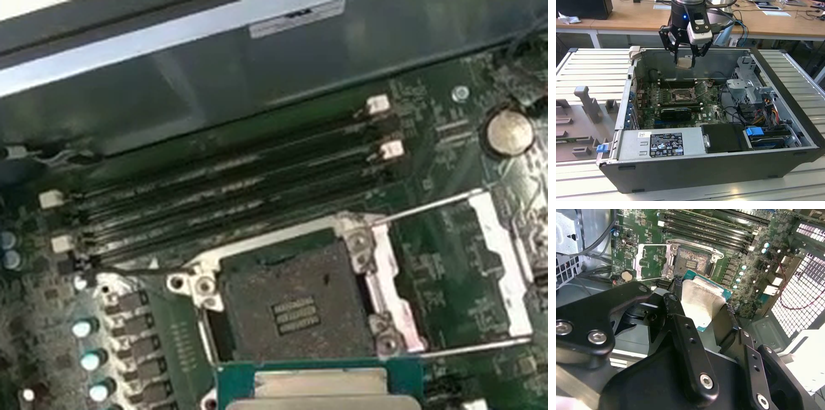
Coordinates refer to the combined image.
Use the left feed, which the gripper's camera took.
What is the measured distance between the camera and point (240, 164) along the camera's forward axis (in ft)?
1.07

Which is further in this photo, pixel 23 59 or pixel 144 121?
pixel 144 121

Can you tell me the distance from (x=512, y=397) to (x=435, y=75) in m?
0.15

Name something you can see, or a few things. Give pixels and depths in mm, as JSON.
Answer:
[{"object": "coin battery", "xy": [508, 132], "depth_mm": 320}, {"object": "cpu cover", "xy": [508, 280], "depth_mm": 321}]

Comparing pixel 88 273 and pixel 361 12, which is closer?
pixel 361 12

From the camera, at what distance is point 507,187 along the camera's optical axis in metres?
0.32

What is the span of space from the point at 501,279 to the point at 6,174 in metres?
0.22

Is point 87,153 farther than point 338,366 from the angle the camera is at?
Yes

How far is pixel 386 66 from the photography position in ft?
1.05

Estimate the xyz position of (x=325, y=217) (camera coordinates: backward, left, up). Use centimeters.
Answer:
(-32.4, -2.3, -0.5)

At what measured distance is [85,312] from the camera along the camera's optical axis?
32.5 centimetres

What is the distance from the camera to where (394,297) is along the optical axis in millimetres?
313

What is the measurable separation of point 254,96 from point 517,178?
0.407 ft

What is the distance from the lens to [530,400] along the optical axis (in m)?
0.32

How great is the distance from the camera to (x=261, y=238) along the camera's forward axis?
32.4 centimetres

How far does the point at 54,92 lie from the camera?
0.766ft

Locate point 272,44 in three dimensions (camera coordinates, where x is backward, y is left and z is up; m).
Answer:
(-0.241, 0.001, 0.053)

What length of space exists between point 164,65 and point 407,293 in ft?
0.52
